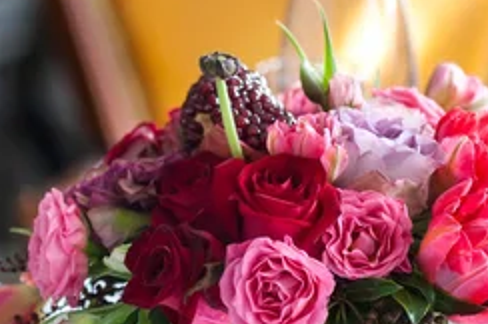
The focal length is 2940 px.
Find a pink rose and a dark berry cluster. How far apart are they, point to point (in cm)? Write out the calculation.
Pink rose: at (481, 253), depth ≈ 140.4 cm
Dark berry cluster: at (241, 99), depth ≈ 146.3 cm
Difference across the image ≈ 13.8 cm
Depth difference = 146.3 - 140.4 = 5.9 cm
Total distance = √(difference across the image² + depth difference²) = √(13.8² + 5.9²) = 15.0 cm
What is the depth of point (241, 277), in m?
1.40
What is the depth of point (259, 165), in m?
1.43
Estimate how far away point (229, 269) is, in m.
1.40
